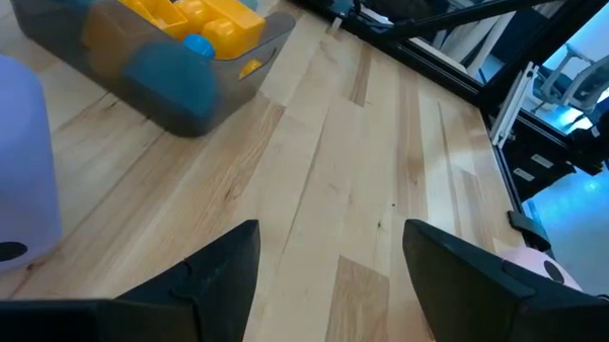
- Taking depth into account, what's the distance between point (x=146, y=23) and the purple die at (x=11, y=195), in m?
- Approximately 0.141 m
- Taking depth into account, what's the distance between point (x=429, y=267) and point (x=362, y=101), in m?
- Approximately 0.361 m
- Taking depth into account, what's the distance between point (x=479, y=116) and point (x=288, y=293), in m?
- Approximately 0.519 m
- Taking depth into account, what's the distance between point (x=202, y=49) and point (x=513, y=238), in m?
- Approximately 0.383 m
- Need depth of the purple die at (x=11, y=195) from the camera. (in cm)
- Approximately 12.3 cm
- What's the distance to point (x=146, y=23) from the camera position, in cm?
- Approximately 21.6 cm
